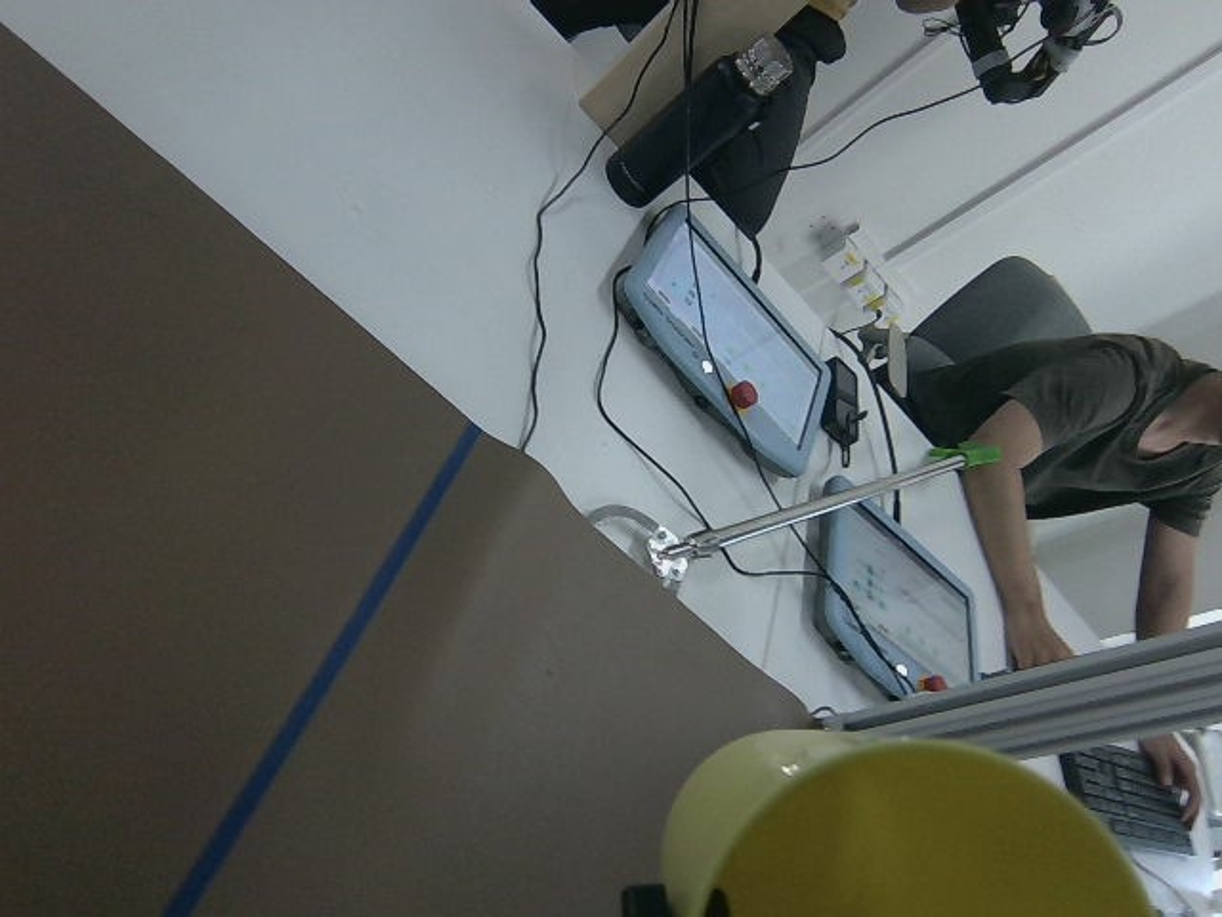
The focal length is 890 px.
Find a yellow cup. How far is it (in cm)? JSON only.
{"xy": [795, 822], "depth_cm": 20.4}
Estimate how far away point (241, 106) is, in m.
0.68
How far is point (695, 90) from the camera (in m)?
0.93
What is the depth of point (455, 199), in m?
0.81
